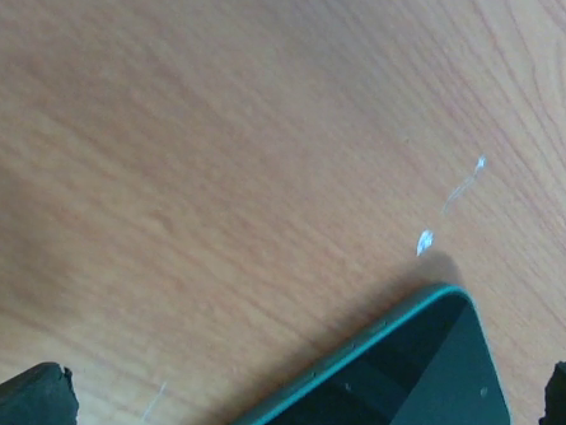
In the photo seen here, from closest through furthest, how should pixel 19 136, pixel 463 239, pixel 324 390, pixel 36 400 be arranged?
pixel 36 400, pixel 19 136, pixel 324 390, pixel 463 239

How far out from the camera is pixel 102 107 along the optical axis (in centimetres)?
11.1

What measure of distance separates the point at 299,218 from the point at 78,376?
2.61 inches

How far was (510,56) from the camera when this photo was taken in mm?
165

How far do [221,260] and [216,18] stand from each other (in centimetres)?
5.9

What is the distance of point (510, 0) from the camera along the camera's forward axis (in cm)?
16.2

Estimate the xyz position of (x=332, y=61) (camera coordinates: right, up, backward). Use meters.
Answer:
(0.014, 0.041, -0.135)

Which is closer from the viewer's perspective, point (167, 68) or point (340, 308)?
point (167, 68)

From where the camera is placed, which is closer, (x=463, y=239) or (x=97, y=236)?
(x=97, y=236)

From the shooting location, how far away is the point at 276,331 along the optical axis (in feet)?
0.45

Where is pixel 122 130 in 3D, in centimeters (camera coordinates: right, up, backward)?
(-3.6, 1.9, -11.4)

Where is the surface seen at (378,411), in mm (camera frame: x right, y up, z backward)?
(28, -59, -145)

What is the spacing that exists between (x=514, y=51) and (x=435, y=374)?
0.362 feet

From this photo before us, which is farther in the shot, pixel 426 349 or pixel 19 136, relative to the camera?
pixel 426 349

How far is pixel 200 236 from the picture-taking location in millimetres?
125

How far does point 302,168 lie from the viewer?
135mm

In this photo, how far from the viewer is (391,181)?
149 mm

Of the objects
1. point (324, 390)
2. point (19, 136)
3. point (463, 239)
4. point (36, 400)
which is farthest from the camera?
point (463, 239)

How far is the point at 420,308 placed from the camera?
14.9 cm

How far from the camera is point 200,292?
0.13 meters

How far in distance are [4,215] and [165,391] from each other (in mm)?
56

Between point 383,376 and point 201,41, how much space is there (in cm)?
10.4
